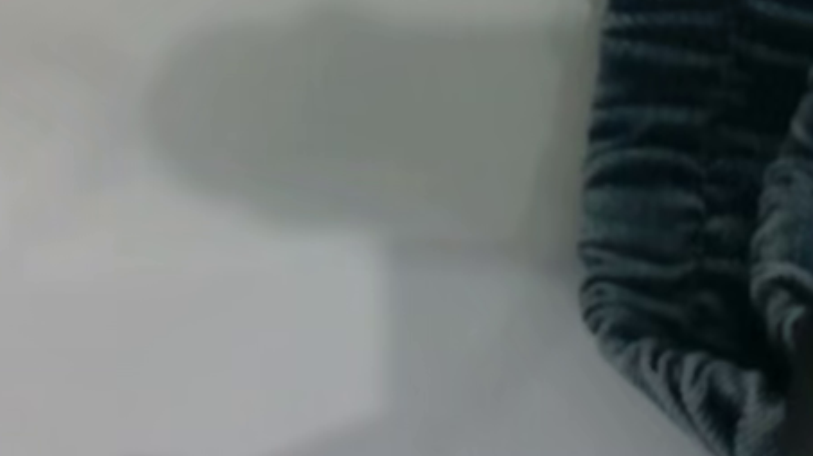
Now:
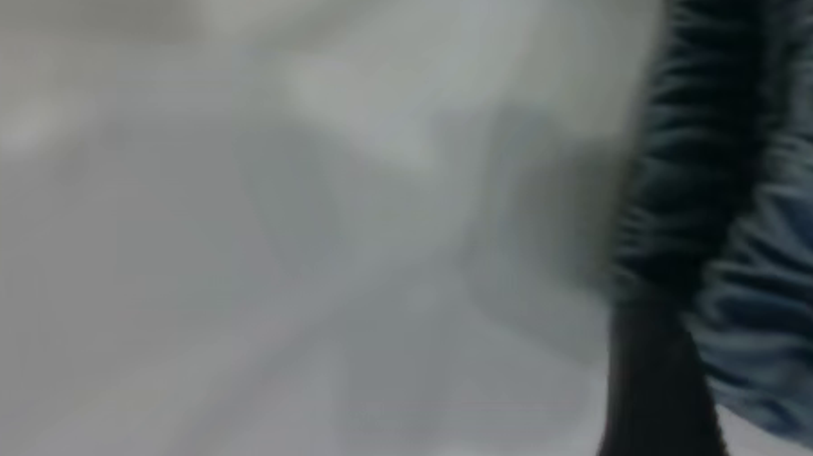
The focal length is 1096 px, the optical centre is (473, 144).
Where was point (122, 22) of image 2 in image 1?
out of view
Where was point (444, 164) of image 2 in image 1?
out of view
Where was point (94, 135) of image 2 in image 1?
out of view
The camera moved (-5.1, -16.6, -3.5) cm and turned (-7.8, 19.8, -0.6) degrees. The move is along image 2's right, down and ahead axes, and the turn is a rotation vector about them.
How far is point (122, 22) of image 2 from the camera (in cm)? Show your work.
In image 1: out of view, so can't triangulate
Depth by eye ≈ 18.3 cm
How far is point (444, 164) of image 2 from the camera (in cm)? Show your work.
In image 1: out of view, so can't triangulate
Depth by eye ≈ 20.8 cm
